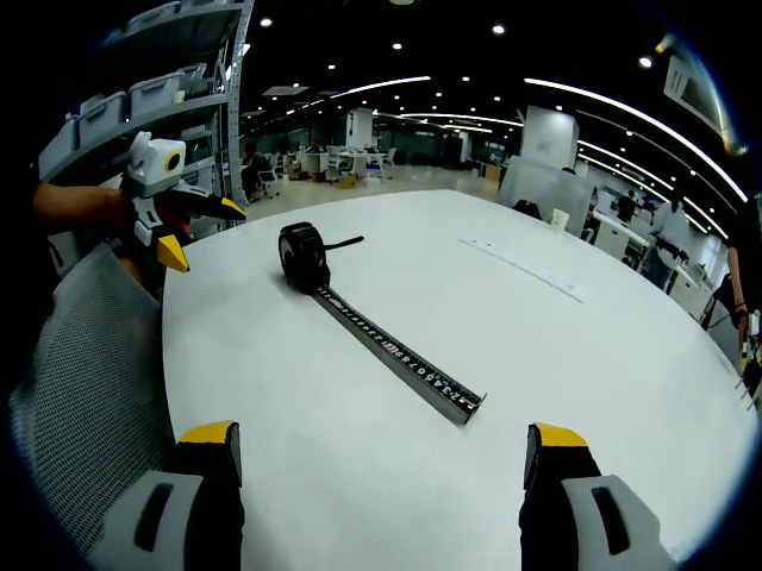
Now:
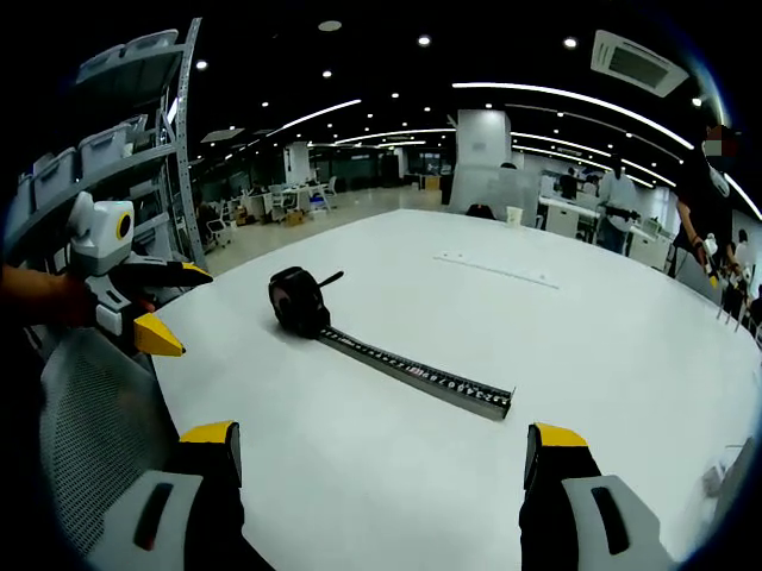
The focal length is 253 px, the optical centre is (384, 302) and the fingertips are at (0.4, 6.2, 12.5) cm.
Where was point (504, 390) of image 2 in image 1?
[474, 393]
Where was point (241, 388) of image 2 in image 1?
[228, 326]
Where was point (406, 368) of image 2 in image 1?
[383, 342]
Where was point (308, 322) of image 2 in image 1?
[305, 278]
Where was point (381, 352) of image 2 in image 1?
[365, 320]
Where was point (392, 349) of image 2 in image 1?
[378, 320]
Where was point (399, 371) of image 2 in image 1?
[376, 344]
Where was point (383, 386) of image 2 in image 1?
[358, 356]
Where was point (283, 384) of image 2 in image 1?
[267, 333]
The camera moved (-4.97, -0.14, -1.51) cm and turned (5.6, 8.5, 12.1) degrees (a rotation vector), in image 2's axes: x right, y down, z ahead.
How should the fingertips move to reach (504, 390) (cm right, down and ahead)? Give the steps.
Match in image 1: (474, 393)
Lens distortion: too large to triangulate
Estimated depth ~ 21.4 cm
Right of the camera ~ 11.6 cm
Down from the camera ~ 8.5 cm
From the fingertips = (right, down, depth) - fingertips = (11.6, 8.5, 21.4) - (0.4, 6.2, 12.5) = (11.2, 2.3, 8.9) cm
Between the fingers? no
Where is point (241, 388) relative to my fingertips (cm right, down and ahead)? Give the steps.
Match in image 1: (228, 326)
Lens distortion: large, but it mostly cancels out here
Corrected for the turn = (228, 326) rotated by (-5.6, -8.5, -12.1) degrees = (179, 396)
Shift in x = 179 - 241 = -62 px
Pixels from centre = 179 - 384 = -205 px
Depth = (focal length * move right - pixels from centre * move ahead) / shift = (253 * (-4.97) - (-205) * (-1.51)) / (-62) = (-1257.41 - 309.55) / (-62) = -1566.96 / (-62) = 25.3 cm
Right of the camera ~ -17.1 cm
Down from the camera ~ 10.2 cm
From the fingertips = (right, down, depth) - fingertips = (-17.1, 10.2, 25.3) - (0.4, 6.2, 12.5) = (-17.5, 4.0, 12.8) cm
Between the fingers? no
